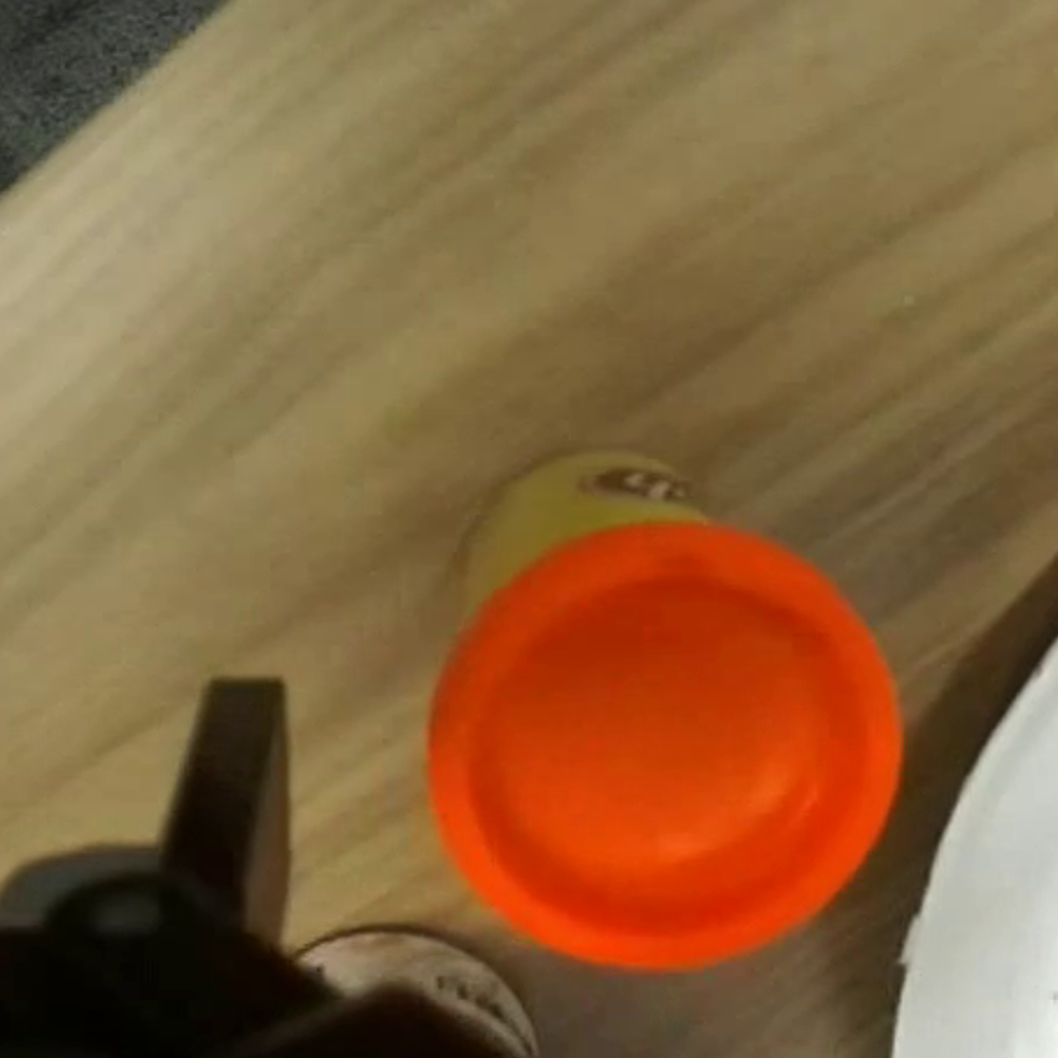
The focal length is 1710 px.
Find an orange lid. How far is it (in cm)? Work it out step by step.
Pixel: (662, 714)
Edges: (429, 746), (900, 746)
Apparent size = 900 - 429 = 471 px
True size: about 5.0 cm
Distance from the camera = focal length * true size / apparent size = 1710 * 5.0 / 471 = 18.2 cm
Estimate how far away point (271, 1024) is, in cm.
9.7
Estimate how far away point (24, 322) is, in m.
0.22
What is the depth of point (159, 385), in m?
0.22
